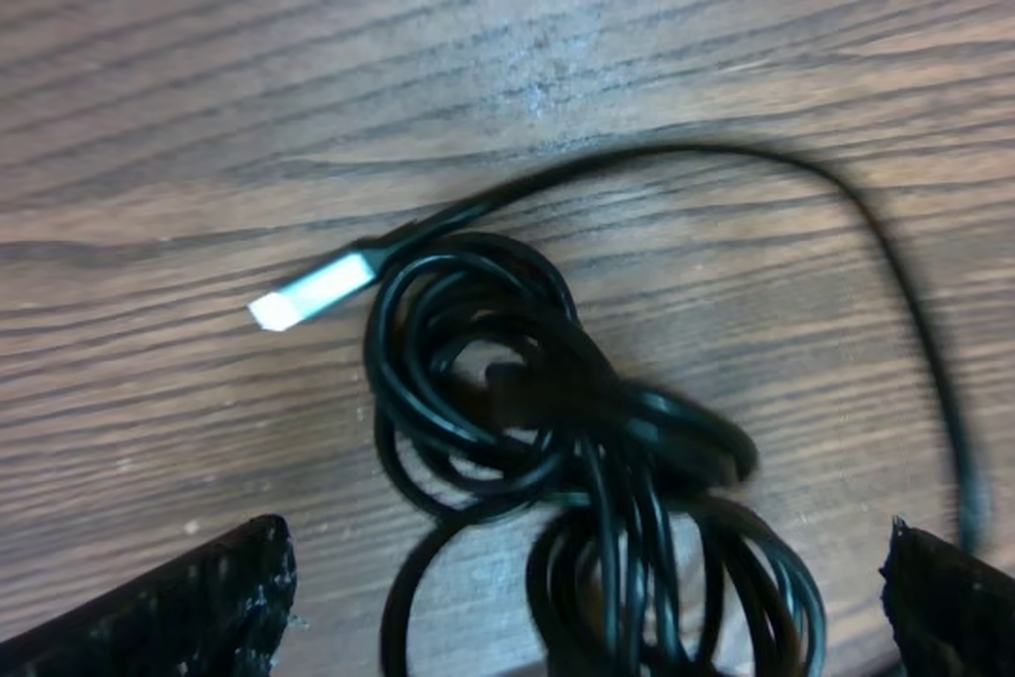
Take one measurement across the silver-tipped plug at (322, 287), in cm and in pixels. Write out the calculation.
Physical size ≈ 3.2 cm
Endpoints: (257, 321), (369, 264)
Size in pixels = √((369 − 257)² + (321 − 264)²) = 126 px
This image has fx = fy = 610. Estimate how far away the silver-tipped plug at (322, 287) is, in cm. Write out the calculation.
Depth = focal length × physical size ÷ size in pixels = 610 × 3.2 ÷ 126 = 15.5 cm
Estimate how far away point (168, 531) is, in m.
0.160
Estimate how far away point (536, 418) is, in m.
0.150
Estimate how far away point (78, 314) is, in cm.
14.6
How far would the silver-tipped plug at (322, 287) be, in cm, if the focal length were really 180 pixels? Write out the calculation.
Depth = focal length × physical size ÷ size in pixels = 180 × 3.2 ÷ 126 = 4.6 cm
